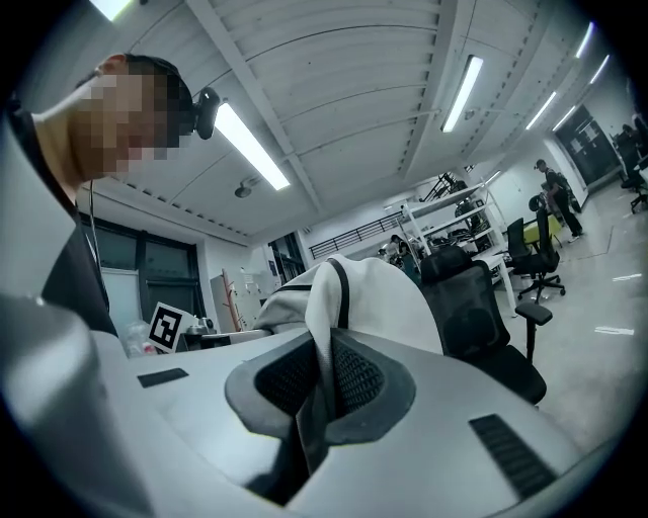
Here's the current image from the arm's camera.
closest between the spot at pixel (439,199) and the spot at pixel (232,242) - the spot at pixel (439,199)
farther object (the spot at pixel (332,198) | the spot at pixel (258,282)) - the spot at pixel (332,198)
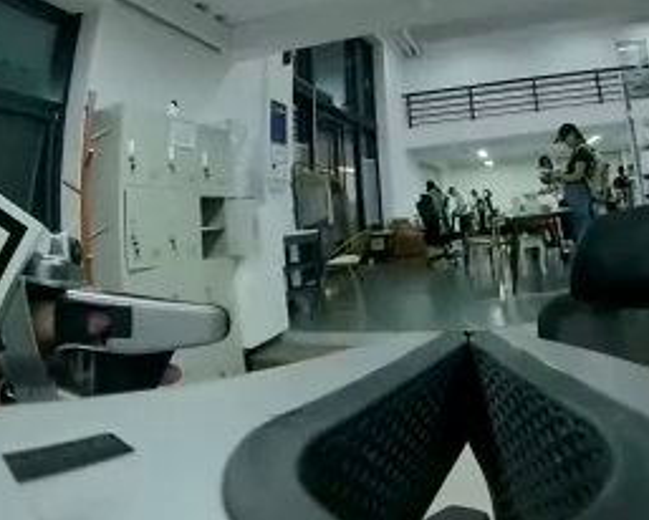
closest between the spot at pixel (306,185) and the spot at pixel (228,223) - the spot at pixel (228,223)
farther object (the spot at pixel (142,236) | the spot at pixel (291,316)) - the spot at pixel (291,316)
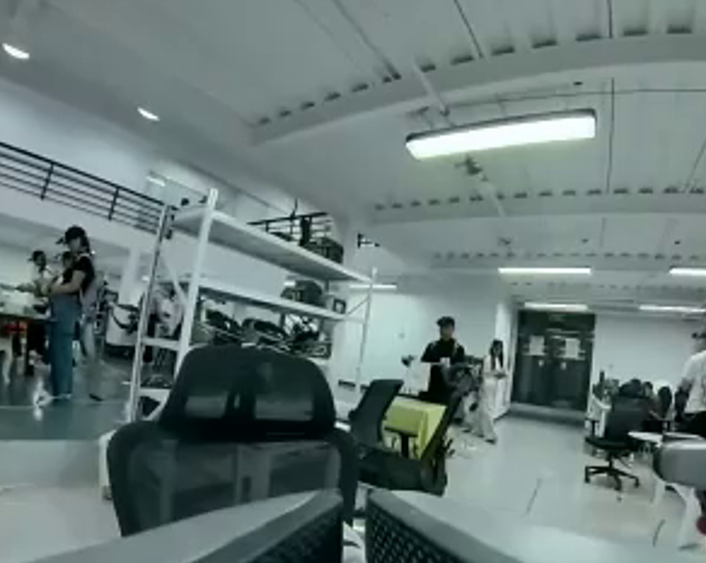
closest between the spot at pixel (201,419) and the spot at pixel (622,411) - the spot at pixel (201,419)
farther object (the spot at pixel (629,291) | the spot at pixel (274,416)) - the spot at pixel (629,291)
